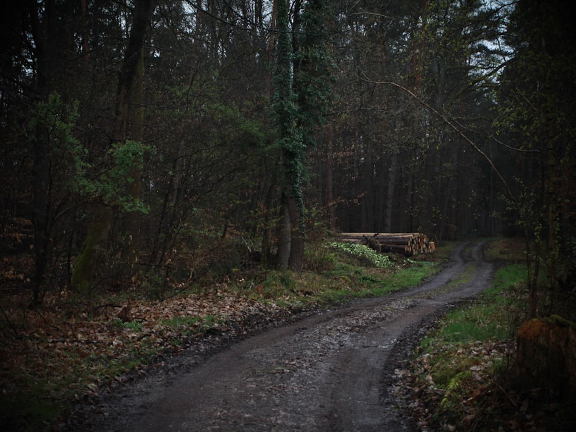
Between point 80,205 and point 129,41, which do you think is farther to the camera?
point 129,41

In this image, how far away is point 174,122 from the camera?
13.3 metres

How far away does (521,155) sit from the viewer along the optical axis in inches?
325

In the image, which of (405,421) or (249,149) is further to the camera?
(249,149)

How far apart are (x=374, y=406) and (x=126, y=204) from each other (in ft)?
20.0

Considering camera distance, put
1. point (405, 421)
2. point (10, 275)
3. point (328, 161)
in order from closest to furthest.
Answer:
point (405, 421), point (10, 275), point (328, 161)

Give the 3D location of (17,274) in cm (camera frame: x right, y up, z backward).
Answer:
(-492, -107, -748)

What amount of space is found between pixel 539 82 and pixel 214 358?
23.0ft

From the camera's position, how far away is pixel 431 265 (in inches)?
920

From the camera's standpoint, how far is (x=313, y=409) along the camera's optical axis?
17.4 feet

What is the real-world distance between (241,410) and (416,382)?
8.98ft

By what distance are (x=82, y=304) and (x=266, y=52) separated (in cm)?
1022

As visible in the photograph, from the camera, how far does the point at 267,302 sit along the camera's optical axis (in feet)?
37.1

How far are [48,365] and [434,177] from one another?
34.2 m

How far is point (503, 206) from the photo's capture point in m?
51.2

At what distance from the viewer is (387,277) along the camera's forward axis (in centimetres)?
1820

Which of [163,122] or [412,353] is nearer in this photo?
[412,353]

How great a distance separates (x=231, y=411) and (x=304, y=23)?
1388cm

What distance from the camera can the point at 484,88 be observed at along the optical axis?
11852 mm

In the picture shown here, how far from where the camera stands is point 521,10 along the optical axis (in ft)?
23.7

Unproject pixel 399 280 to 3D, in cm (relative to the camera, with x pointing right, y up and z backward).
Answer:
(484, -279, -1798)

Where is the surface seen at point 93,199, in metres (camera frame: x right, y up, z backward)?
(-3.83, 0.32, -8.11)

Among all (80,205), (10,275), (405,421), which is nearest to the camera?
(405,421)
